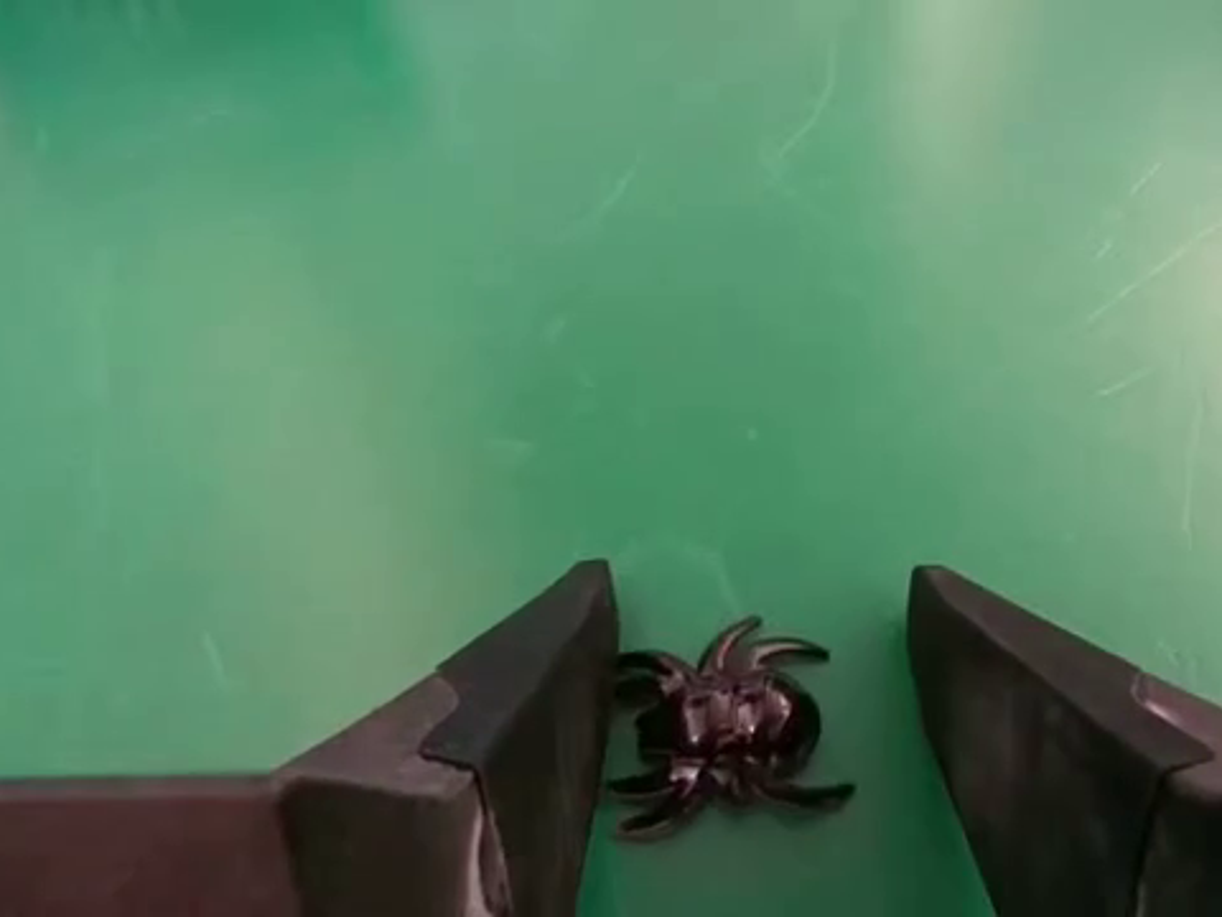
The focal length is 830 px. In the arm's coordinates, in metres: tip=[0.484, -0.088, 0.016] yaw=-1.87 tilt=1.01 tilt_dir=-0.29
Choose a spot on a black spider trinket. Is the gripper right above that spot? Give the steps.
Black spider trinket: pixel (726, 734)
Going straight down, the gripper lands at: (761, 610)
Offset right in the picture ~ -0.005 m
Offset up in the picture ~ -0.016 m
Picture right, in the arm's axes = (cos(yaw), sin(yaw)) = (cos(-1.87), sin(-1.87)) = (-0.295, -0.956)
Picture up, in the arm's axes = (-sin(yaw), cos(yaw)) = (0.956, -0.295)
Move = offset right * picture right + offset up * picture up = -0.005 * (-0.295, -0.956) + (-0.016) * (0.956, -0.295) = (-0.014, 0.009) m
Target = tip + move = (0.484, -0.088) + (-0.014, 0.009) = (0.470, -0.079) m
Distance to move = sqrt((-0.014)**2 + 0.009**2) = 0.017 m
Lined up (within 0.02 m)? 0.017 < 0.02, so yes
